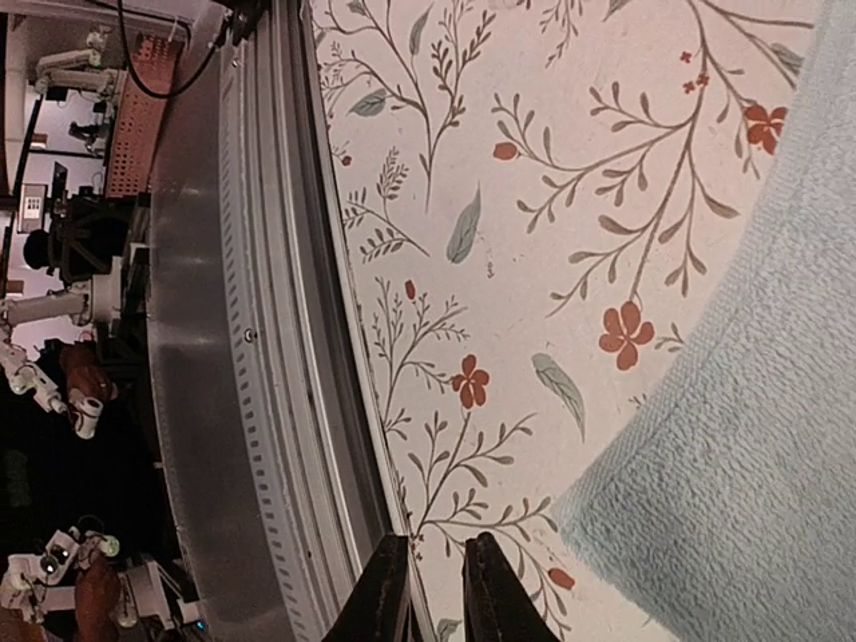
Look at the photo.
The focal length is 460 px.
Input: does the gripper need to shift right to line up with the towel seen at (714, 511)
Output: yes
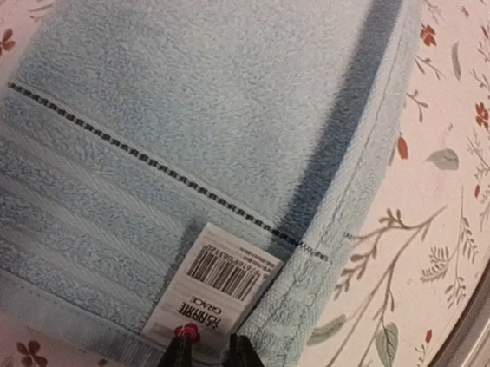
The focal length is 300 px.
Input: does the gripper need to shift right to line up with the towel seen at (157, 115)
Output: no
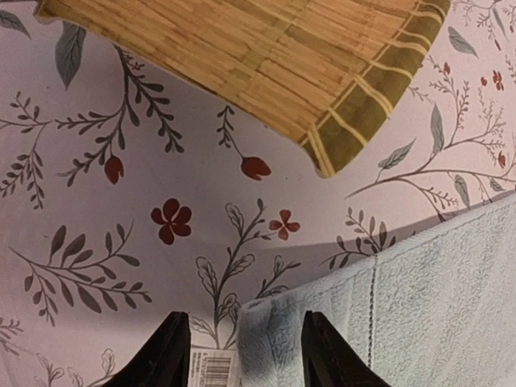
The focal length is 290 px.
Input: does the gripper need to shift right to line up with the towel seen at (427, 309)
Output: yes
